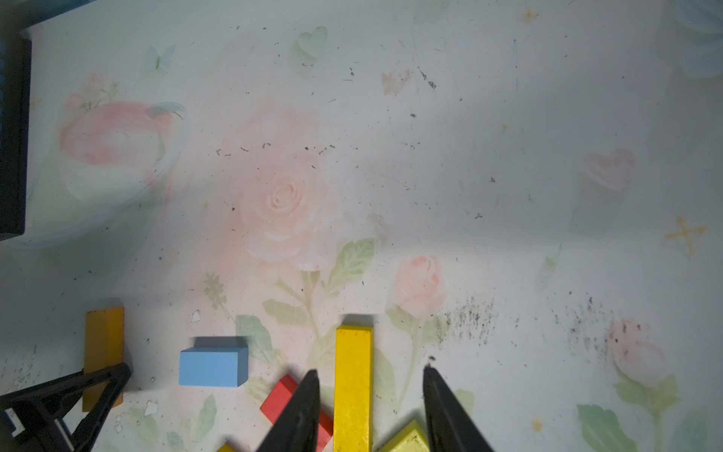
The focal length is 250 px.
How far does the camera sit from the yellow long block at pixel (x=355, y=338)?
About 20.9 centimeters
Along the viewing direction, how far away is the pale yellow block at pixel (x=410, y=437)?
About 19.4 centimeters
